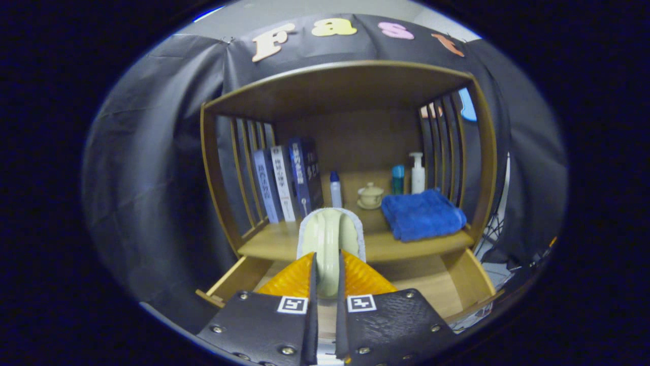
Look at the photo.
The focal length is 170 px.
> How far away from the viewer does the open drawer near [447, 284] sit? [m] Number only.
0.249
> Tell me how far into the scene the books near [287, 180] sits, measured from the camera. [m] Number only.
0.455
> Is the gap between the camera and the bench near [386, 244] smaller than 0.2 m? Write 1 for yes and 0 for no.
0
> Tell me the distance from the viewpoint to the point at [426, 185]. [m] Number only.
0.504
